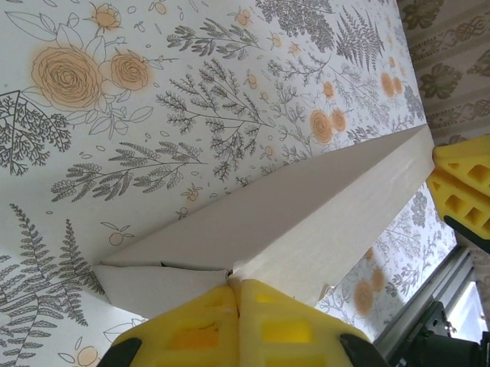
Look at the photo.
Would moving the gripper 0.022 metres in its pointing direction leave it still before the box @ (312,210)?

yes

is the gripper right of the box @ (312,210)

no

